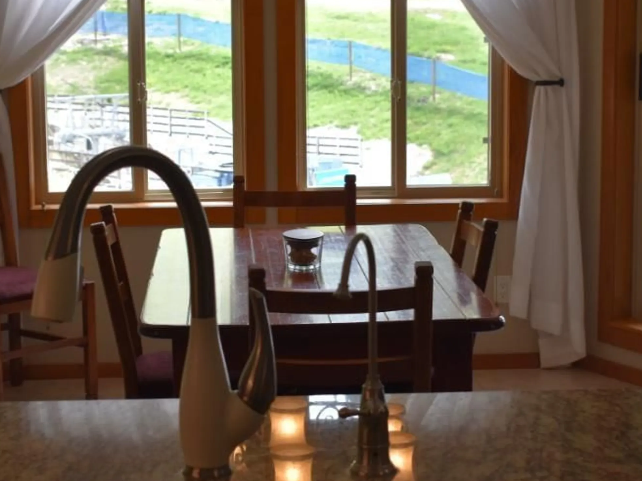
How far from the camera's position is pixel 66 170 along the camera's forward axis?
5406 millimetres

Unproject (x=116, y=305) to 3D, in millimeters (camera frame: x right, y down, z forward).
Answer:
(-520, 166, 3486)

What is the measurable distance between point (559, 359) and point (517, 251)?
0.47 meters

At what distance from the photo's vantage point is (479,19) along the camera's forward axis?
5223 mm

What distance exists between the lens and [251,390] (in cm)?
155

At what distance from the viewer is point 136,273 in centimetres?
541

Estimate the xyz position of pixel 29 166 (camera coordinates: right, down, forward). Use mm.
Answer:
(-1139, -290, 5332)

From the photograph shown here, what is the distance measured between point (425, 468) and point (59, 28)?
3.80 meters

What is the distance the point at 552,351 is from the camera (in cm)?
543

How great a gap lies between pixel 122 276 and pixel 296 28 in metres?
1.81

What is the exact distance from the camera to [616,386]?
17.2ft

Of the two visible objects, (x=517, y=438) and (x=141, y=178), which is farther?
(x=141, y=178)

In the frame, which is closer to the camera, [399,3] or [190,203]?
[190,203]

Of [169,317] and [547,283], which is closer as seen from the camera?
[169,317]

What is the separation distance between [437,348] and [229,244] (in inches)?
43.9

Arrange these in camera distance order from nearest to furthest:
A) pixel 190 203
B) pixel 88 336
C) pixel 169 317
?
pixel 190 203
pixel 169 317
pixel 88 336

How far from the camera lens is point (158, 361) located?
150 inches

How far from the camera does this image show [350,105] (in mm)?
5454

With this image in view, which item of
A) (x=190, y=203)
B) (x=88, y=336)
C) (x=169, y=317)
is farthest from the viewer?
(x=88, y=336)

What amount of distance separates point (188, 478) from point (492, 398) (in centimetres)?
53

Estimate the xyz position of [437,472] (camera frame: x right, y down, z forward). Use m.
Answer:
(0.14, 0.28, 1.63)

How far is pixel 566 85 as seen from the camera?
5240 millimetres

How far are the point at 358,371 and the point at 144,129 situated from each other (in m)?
2.59
